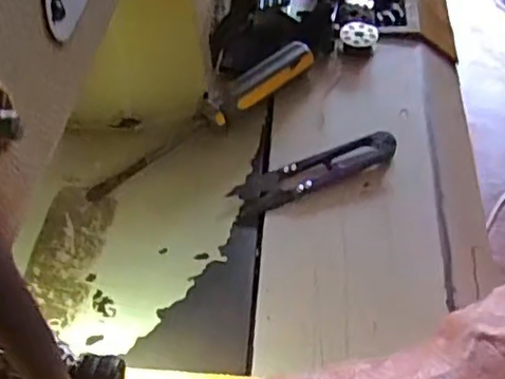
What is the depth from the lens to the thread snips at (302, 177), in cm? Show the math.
Opposite edges: (240, 199), (394, 136)
Actual span across the view: about 9.5 cm
Span in pixels = sqrt((394 - 240)^2 + (199 - 136)^2) = 166 px
Focal length: about 650 px
Depth = focal length * actual span / span in pixels = 650 * 9.5 / 166 = 37.2 cm
